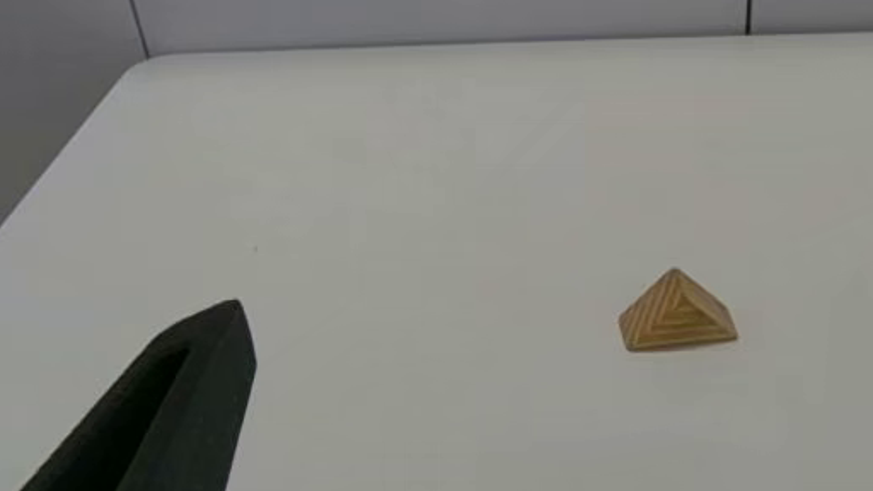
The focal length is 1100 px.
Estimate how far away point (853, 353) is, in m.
0.458
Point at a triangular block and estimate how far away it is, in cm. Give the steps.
Position in the image: (672, 319)
Edges: (623, 314), (719, 303)
Size in the image = √((719 − 623)² + (314 − 303)²) = 97 px
Physical size ≈ 4.1 cm
Depth = focal length × physical size ÷ size in the image = 1100 × 4.1 ÷ 97 = 46.5 cm
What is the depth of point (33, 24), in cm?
71.4
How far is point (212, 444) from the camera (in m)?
0.108
